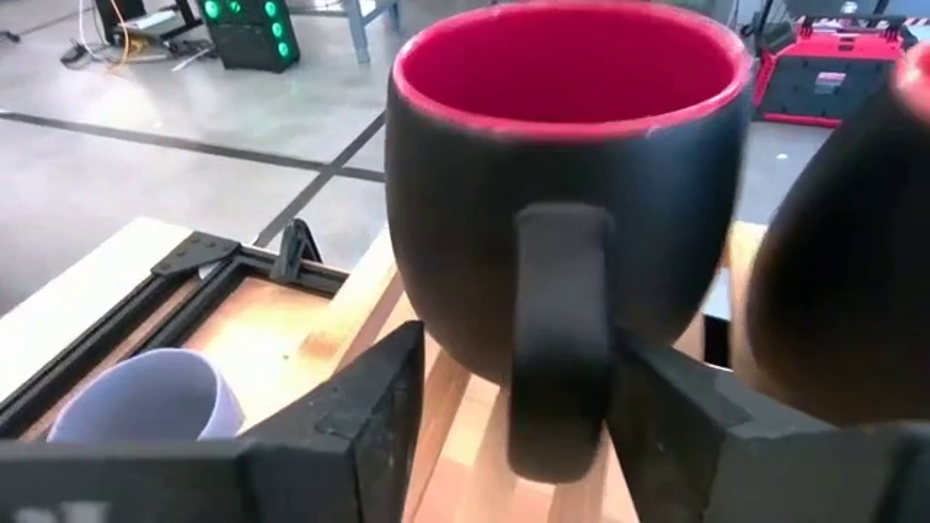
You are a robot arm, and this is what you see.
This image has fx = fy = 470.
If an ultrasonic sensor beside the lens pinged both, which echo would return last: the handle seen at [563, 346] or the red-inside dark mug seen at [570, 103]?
The red-inside dark mug
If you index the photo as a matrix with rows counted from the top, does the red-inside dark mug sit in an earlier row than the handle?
Yes
